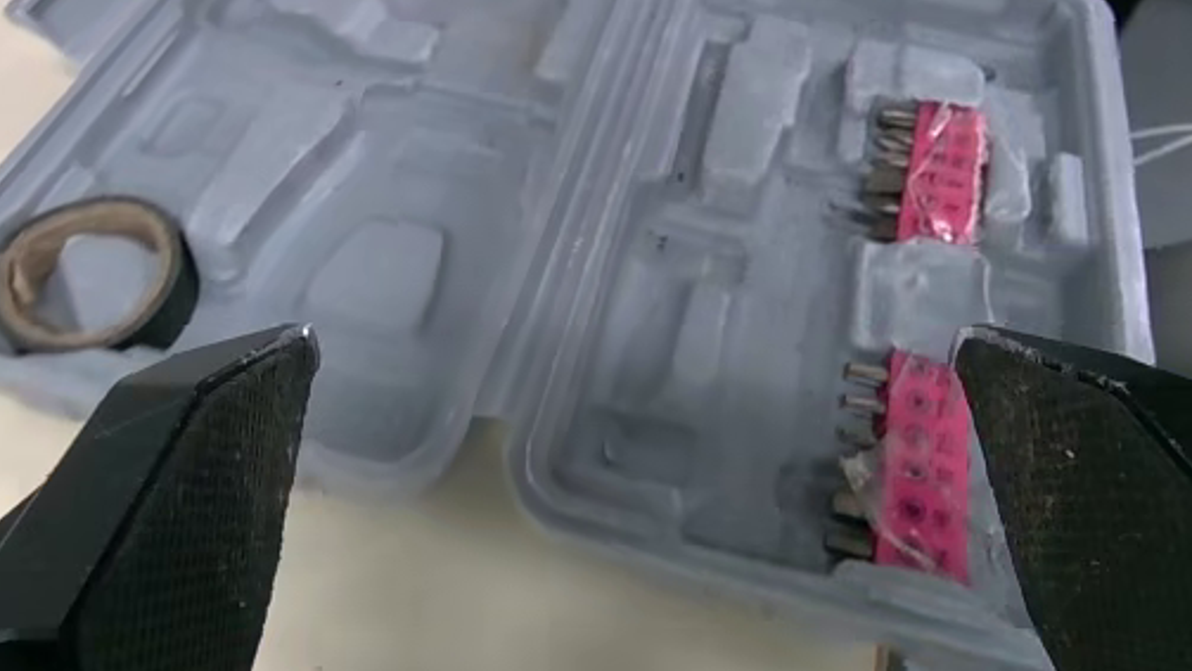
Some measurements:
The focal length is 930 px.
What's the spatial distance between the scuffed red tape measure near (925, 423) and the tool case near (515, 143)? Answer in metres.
0.115m

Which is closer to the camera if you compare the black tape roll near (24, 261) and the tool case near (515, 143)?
The black tape roll, by the look of it.

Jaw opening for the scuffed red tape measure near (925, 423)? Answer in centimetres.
Best guess: 1.7cm.

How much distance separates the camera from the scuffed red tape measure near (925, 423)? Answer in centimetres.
Depth: 18.0cm.

